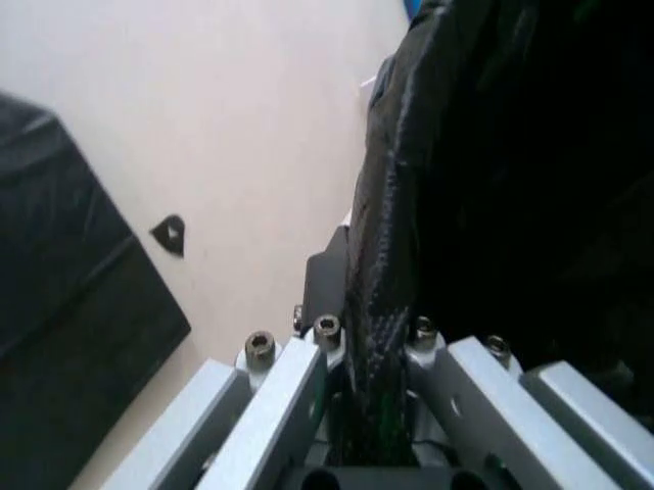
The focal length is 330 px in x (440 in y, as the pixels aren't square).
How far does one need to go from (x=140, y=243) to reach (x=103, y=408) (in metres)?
0.15

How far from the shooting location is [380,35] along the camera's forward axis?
1.21 meters

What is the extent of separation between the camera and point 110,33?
17.28 inches

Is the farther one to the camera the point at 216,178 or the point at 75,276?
the point at 216,178

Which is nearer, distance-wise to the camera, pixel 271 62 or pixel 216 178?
pixel 216 178

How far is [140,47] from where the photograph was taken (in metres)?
0.47

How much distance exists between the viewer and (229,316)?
0.53 m

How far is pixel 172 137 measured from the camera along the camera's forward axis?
49.3cm

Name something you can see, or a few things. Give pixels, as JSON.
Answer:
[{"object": "bag", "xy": [461, 154]}]

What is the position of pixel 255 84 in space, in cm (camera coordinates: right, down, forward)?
(-13.5, -24.5, 65.5)

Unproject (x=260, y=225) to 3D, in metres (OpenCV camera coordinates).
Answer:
(-0.119, -0.033, 0.613)

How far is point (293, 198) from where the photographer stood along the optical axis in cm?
70.3

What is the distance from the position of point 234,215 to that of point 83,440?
31.2cm

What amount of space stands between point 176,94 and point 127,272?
229 mm

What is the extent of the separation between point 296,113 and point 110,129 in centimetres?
40.4

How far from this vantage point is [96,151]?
0.41 metres

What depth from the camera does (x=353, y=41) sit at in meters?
1.03

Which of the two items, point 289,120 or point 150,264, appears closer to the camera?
point 150,264
